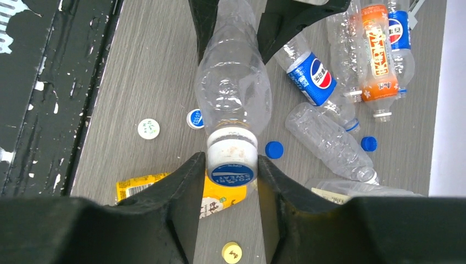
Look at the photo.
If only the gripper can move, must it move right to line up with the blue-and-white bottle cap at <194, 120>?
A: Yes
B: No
B
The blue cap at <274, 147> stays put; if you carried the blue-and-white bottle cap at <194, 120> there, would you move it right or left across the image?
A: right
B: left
A
